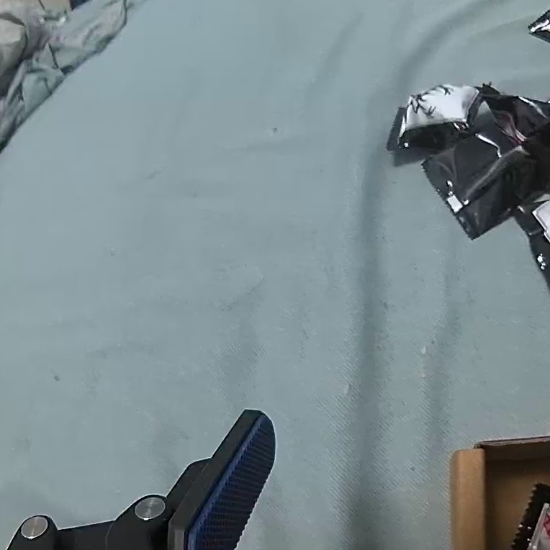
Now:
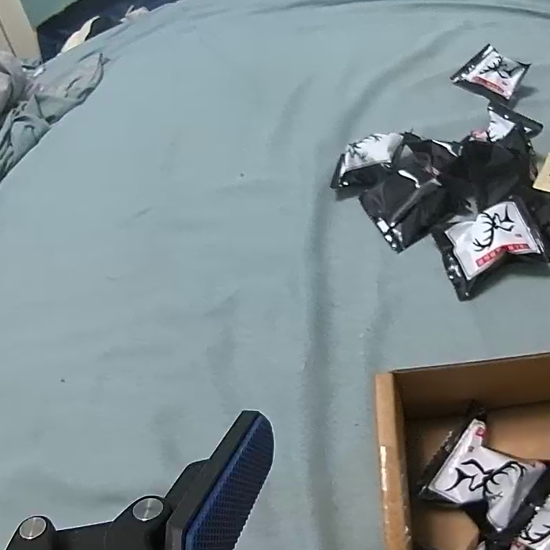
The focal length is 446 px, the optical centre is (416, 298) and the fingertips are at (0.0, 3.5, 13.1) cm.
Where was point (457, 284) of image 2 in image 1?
[547, 273]
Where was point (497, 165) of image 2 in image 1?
out of view
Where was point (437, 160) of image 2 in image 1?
[523, 122]
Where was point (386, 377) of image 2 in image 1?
[475, 453]
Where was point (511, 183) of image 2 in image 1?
out of view
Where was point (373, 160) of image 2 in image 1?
[443, 118]
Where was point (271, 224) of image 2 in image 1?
[307, 190]
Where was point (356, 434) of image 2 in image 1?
[411, 480]
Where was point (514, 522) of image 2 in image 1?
out of view
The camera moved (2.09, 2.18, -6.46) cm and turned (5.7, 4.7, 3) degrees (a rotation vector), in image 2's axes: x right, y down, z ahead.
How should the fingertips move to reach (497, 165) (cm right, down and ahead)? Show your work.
Same point in image 1: out of view, so can't triangulate
Depth by eye ≈ 30.6 cm
Right of the camera ≈ 5.8 cm
Down from the camera ≈ -9.5 cm
From the fingertips = (right, down, depth) - fingertips = (5.8, -9.5, 30.6) - (0.0, 3.5, 13.1) = (5.8, -13.0, 17.5) cm
Is that point where the fingertips would close? no
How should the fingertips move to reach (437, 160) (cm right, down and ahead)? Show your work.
Same point in image 1: (523, 122)
Lens distortion: too large to triangulate
Depth by eye ≈ 31.2 cm
Right of the camera ≈ 1.5 cm
Down from the camera ≈ -10.0 cm
From the fingertips = (right, down, depth) - fingertips = (1.5, -10.0, 31.2) - (0.0, 3.5, 13.1) = (1.5, -13.5, 18.1) cm
Is that point where the fingertips would close? no
